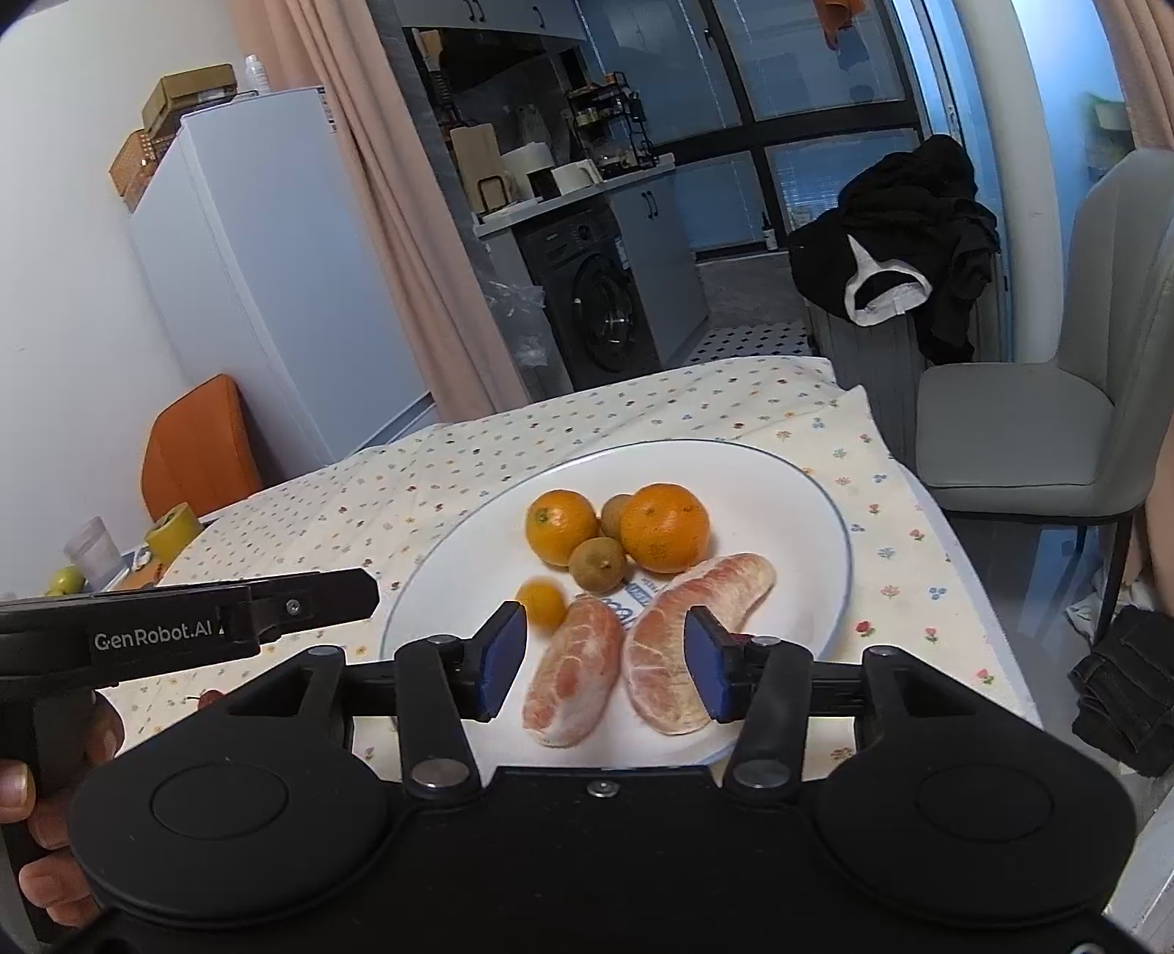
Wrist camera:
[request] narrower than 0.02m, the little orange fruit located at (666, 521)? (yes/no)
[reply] no
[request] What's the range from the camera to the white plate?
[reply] 0.249m
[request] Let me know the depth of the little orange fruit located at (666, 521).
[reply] 0.243m
